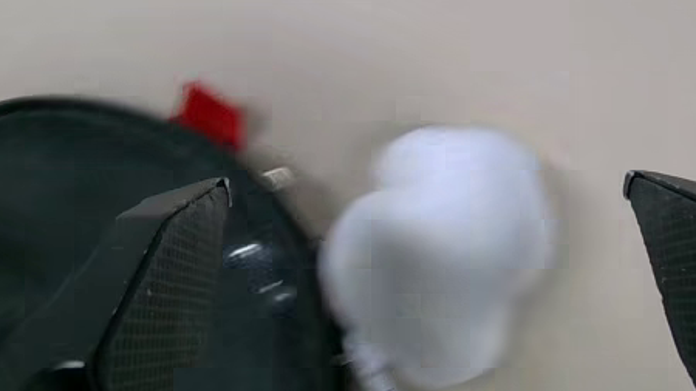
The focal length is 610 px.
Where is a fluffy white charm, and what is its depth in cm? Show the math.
Location: (430, 260)
Edge pixels: (342, 216), (514, 306)
Apparent span = sqrt((514 - 342)**2 + (306 - 216)**2) = 194 px
True span ~ 5.9 cm
Distance = focal length * true span / apparent span = 610 * 5.9 / 194 = 18.6 cm
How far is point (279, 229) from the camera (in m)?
0.186
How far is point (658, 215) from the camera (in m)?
0.097
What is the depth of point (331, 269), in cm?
18.6
